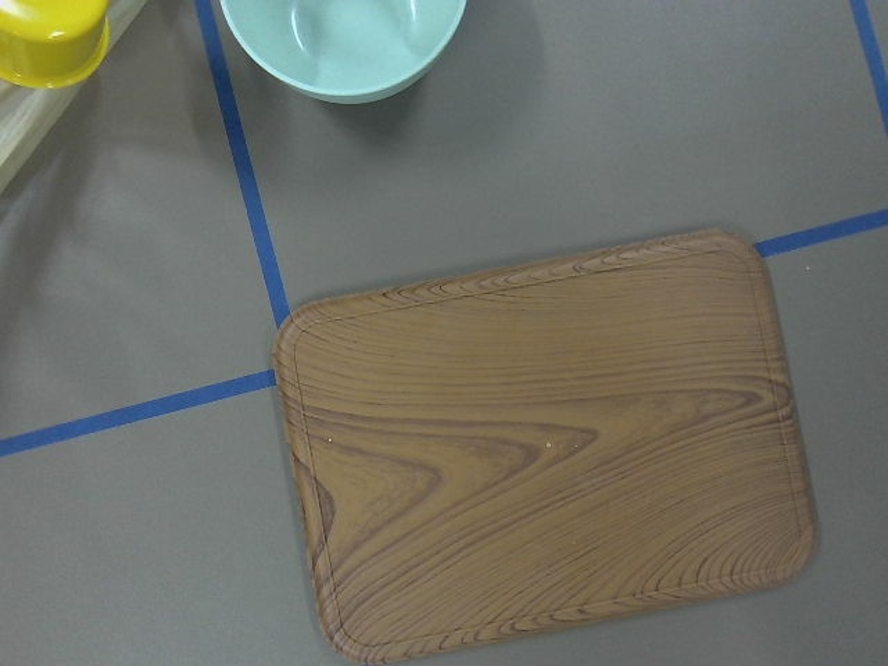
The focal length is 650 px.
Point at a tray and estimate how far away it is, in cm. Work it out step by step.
Location: (547, 444)
Edges: (300, 491), (791, 400)
Size in pixels = √((791 - 300)² + (491 - 400)²) = 499 px
Actual size ≈ 30.4 cm
Distance = focal length × actual size / size in pixels = 650 × 30.4 / 499 = 39.6 cm
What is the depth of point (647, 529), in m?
0.39
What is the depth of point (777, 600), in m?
0.39
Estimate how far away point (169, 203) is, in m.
0.39
